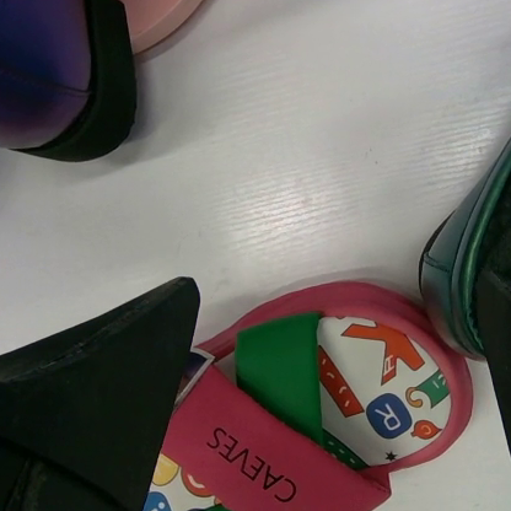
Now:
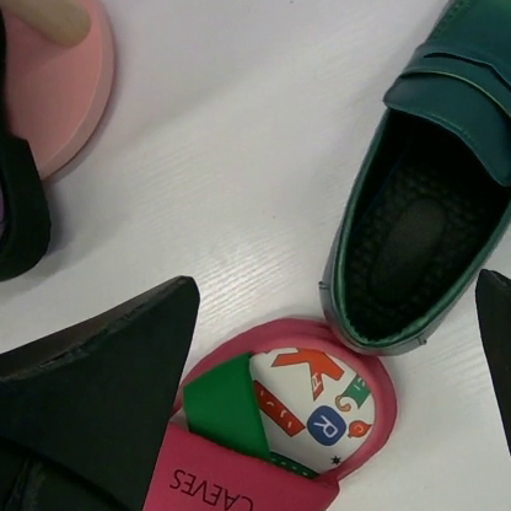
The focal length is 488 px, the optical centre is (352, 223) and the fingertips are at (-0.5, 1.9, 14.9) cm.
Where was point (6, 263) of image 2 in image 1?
[85, 140]
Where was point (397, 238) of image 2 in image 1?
out of view
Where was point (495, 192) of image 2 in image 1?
out of view
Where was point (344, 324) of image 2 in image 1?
[462, 316]
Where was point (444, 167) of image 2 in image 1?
out of view
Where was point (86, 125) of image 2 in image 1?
out of view
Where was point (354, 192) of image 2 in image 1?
[510, 154]
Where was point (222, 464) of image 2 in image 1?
[268, 435]
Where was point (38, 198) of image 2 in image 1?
[127, 74]
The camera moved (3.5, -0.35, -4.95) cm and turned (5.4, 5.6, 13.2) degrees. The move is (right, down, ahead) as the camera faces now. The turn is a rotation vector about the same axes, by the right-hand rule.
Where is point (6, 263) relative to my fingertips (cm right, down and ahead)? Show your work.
In image 1: (85, 140)
Lens distortion: small
Without the rotation = (85, 140) rotated by (-5.4, -5.6, -13.2) degrees = (14, 255)
Parallax in x = 14 − 6 = 8 px, too small to triangulate
Estimated depth ≈ 29.1 cm
Right of the camera ≈ -21.0 cm
Down from the camera ≈ 2.4 cm
Offset = (right, down, depth) − fingertips = (-21.0, 2.4, 29.1) − (-0.5, 1.9, 14.9) = (-20.5, 0.5, 14.2) cm
Between the fingers? no
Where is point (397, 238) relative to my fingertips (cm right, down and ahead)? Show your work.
In image 1: out of view, so can't triangulate
Estimated depth ≈ 28.5 cm
Right of the camera = (x − centre x) × depth / focal length = (397 − 352) × 28.5 / 488 = 2.6 cm
Down from the camera = (y − centre y) × depth / focal length = (238 − 223) × 28.5 / 488 = 0.9 cm
Offset = (right, down, depth) − fingertips = (2.6, 0.9, 28.5) − (-0.5, 1.9, 14.9) = (3.1, -1.0, 13.6) cm
Between the fingers? no
